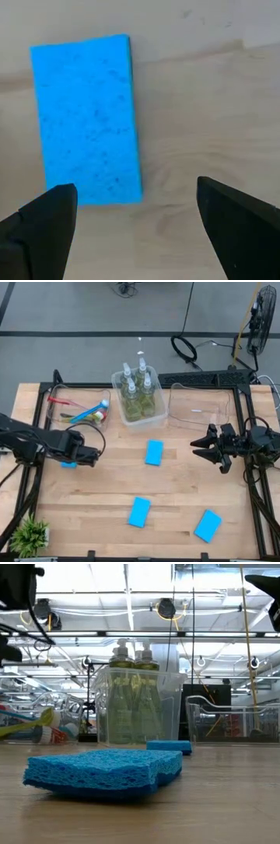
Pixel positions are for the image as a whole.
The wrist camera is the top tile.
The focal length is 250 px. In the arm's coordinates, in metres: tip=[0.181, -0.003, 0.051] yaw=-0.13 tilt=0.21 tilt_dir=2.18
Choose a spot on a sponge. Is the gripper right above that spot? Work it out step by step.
Sponge: pixel (86, 118)
Spot straight below the gripper: (138, 158)
Offset right in the image ≈ -0.033 m
Offset up in the image ≈ 0.025 m
Image right, in the arm's axes = (cos(yaw), sin(yaw)) = (cos(-0.13), sin(-0.13)) = (0.992, -0.130)
Image up, in the arm's axes = (-sin(yaw), cos(yaw)) = (0.130, 0.992)
Move = offset right × image right + offset up × image up = -0.033 × (0.992, -0.130) + 0.025 × (0.130, 0.992) = (-0.029, 0.029) m
Target = tip + move = (0.181, -0.003) + (-0.029, 0.029) = (0.152, 0.026) m
Length of the move = √((-0.029)² + 0.029²) = 0.041 m
Lined up (within 0.02 m)? 0.041 ≥ 0.02, so no
